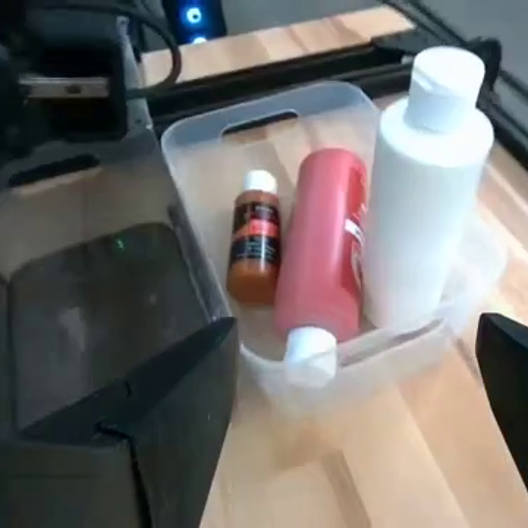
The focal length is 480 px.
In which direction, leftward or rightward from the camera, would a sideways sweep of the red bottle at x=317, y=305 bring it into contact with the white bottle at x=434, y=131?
Rightward.
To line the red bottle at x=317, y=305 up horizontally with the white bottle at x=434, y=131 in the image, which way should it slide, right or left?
Right.
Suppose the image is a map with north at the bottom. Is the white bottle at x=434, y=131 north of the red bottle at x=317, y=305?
No.
